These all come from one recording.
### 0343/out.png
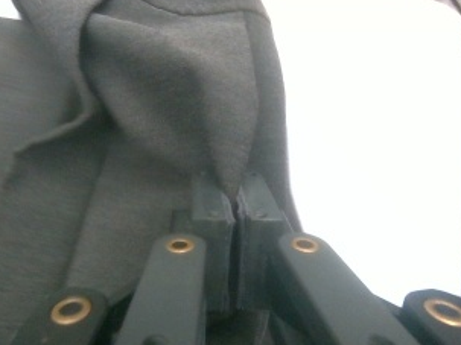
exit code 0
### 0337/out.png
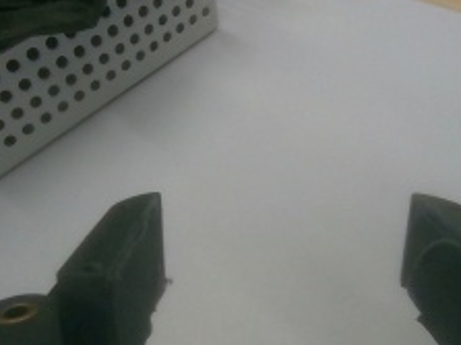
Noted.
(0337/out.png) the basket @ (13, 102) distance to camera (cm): 31.1
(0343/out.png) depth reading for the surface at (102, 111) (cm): 15.6
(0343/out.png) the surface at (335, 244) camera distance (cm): 22.7
